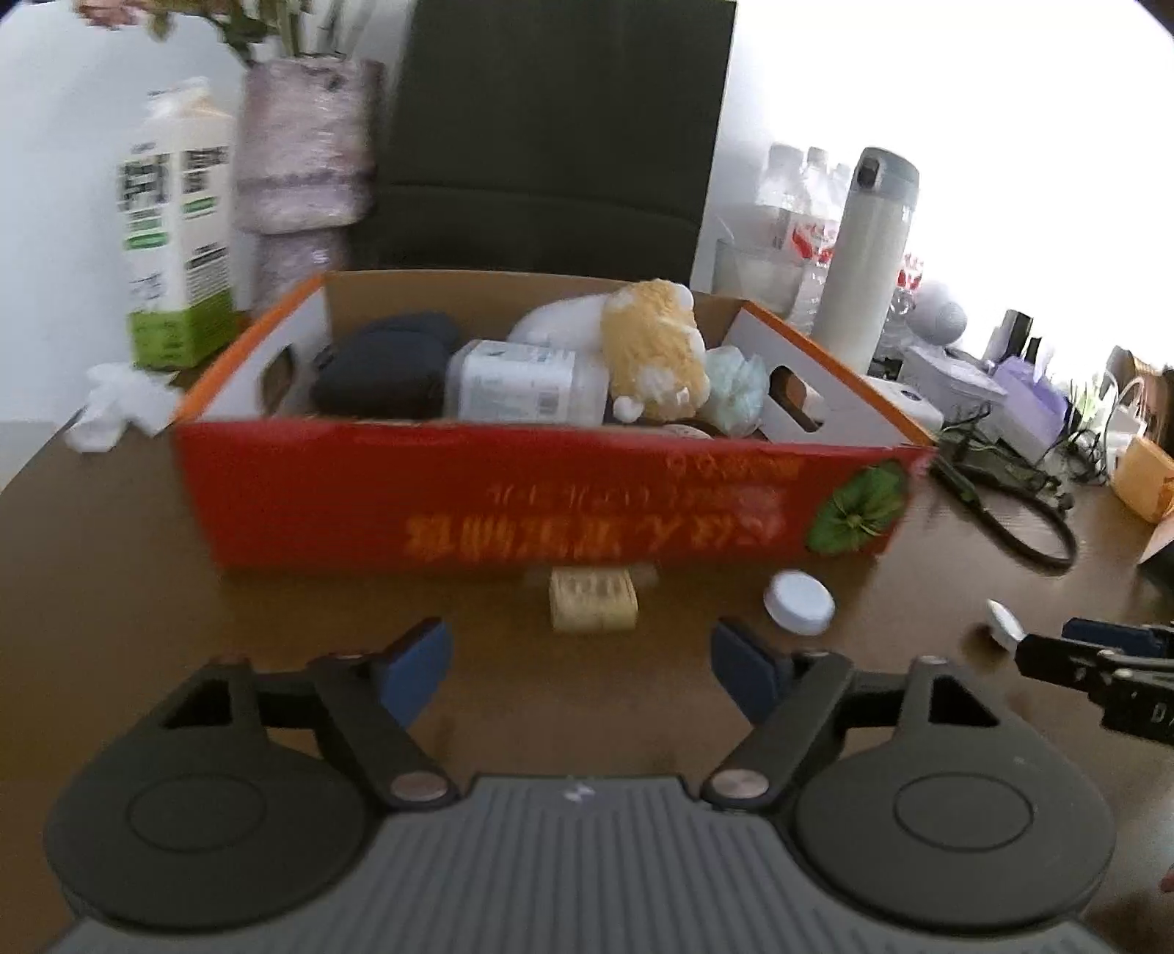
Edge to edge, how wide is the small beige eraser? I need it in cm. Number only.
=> 3.3
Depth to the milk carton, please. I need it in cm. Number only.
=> 25.7
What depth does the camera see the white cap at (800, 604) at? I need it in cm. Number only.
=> 21.8
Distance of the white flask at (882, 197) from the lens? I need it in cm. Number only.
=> 36.0
